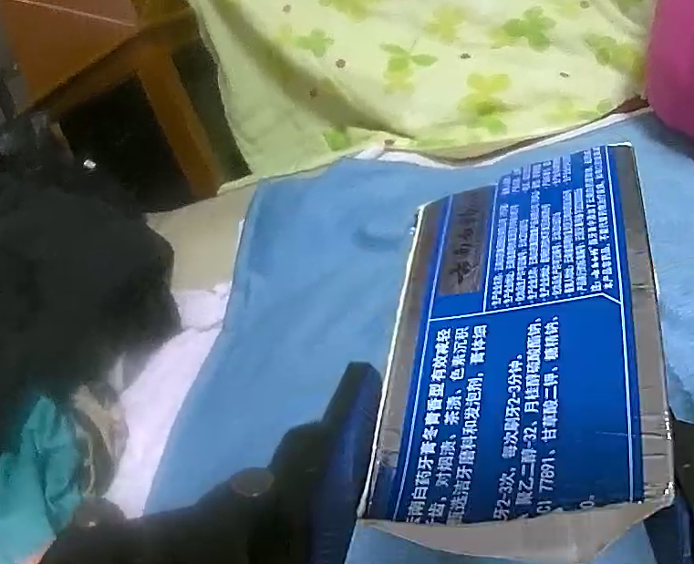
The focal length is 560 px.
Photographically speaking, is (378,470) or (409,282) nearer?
(378,470)

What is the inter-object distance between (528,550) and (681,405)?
336 millimetres

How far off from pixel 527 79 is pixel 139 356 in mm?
821

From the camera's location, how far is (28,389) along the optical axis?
2.086 feet

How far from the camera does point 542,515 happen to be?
78mm

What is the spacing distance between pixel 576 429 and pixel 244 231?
831 millimetres

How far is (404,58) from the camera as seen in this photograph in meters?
1.01

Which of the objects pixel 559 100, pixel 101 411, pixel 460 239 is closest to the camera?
pixel 460 239

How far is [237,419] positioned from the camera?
1.947ft

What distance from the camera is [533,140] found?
897 mm

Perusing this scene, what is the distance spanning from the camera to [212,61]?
1201mm

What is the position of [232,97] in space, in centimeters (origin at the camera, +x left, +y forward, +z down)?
(28.0, 122.6, -41.0)

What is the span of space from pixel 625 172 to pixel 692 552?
0.282 feet

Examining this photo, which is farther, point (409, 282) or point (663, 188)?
point (663, 188)

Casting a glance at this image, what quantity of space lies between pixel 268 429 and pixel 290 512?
49.8 cm

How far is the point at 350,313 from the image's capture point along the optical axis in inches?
26.38

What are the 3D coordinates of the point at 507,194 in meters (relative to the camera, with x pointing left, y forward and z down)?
(-0.038, 0.129, -0.021)

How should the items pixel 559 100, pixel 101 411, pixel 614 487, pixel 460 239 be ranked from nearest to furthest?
pixel 614 487
pixel 460 239
pixel 101 411
pixel 559 100

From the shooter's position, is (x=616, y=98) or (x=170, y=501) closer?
(x=170, y=501)

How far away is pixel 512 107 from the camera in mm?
942

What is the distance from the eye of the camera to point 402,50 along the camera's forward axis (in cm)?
101.8

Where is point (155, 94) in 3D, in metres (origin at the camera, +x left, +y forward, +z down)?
(0.420, 1.085, -0.374)

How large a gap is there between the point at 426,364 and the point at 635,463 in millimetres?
46
